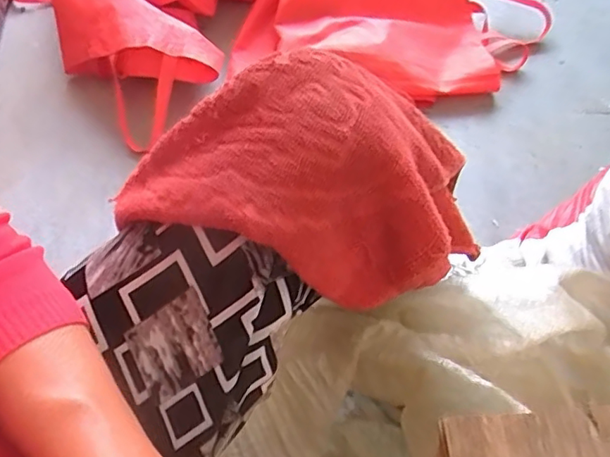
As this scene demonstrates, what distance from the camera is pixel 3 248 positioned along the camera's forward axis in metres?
0.29

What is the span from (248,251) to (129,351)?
0.10m

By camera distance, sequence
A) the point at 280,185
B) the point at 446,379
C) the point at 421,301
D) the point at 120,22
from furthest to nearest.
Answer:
the point at 120,22
the point at 421,301
the point at 446,379
the point at 280,185

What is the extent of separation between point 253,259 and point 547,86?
2.896 ft

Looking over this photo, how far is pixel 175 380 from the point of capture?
33.5 centimetres

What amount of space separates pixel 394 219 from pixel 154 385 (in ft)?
0.60

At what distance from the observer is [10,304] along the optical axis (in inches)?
10.49

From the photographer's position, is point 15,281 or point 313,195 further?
point 313,195

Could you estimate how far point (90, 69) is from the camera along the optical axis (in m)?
0.98

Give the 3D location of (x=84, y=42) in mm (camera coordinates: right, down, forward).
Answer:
(-386, -324, 937)

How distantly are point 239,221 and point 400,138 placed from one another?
11.5 cm

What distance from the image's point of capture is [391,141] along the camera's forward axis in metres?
0.33

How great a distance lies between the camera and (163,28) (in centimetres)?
89.8

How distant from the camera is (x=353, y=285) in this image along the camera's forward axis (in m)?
0.38

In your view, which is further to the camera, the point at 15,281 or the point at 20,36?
the point at 20,36

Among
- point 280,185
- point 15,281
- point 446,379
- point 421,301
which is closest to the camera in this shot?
point 15,281

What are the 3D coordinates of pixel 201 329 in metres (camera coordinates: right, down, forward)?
(-0.064, 0.062, 0.333)

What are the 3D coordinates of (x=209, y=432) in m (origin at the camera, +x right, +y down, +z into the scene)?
(-0.058, 0.124, 0.328)

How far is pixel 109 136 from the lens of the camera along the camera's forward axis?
92.2 cm

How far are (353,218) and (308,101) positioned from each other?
0.08 m

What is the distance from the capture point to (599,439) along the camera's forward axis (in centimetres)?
34.4

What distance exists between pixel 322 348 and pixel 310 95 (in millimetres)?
238

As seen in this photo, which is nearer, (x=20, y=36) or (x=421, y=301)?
(x=421, y=301)
